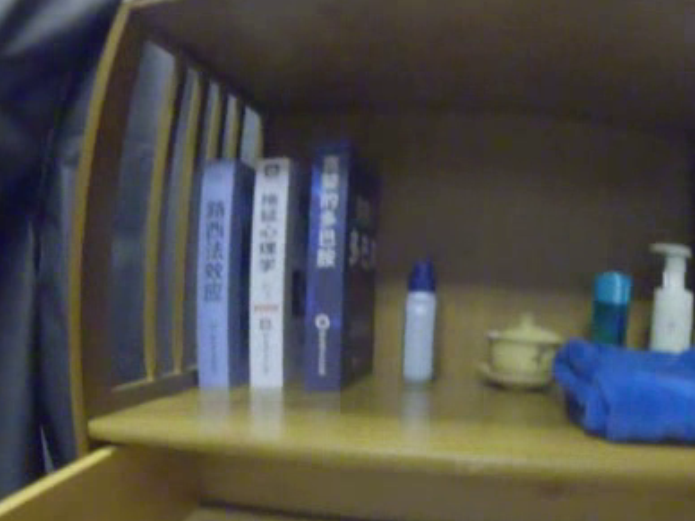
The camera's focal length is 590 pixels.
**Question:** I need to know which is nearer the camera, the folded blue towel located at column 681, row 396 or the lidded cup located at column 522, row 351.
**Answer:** folded blue towel

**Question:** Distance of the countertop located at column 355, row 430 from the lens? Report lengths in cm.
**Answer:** 38.9

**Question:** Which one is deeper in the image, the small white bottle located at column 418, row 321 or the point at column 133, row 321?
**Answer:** point at column 133, row 321

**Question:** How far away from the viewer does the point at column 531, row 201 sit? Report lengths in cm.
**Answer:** 68.8

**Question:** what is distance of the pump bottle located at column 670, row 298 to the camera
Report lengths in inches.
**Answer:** 21.5

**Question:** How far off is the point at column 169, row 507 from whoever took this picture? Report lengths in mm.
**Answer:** 435

